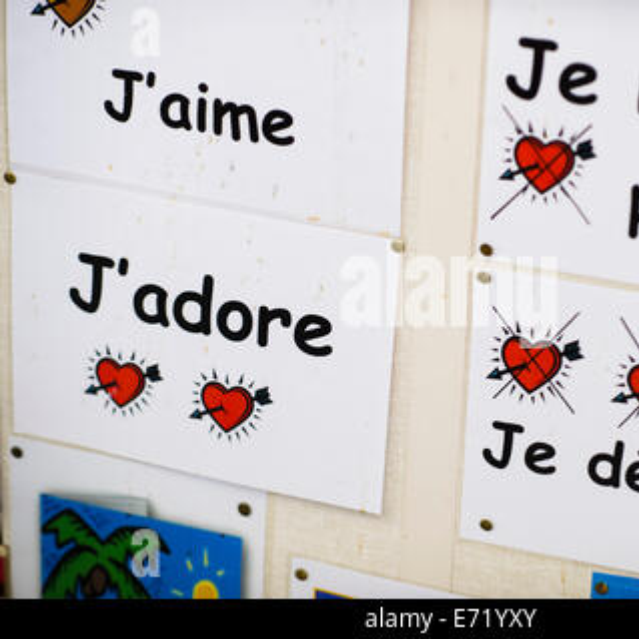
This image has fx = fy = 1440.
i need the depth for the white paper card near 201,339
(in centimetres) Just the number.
107.5

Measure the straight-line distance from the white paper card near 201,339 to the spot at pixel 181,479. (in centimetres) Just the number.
12.0

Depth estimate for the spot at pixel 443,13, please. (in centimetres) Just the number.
97.7

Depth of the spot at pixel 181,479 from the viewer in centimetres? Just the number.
112.0

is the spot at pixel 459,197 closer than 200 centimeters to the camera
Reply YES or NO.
YES

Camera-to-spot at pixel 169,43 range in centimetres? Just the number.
102.4

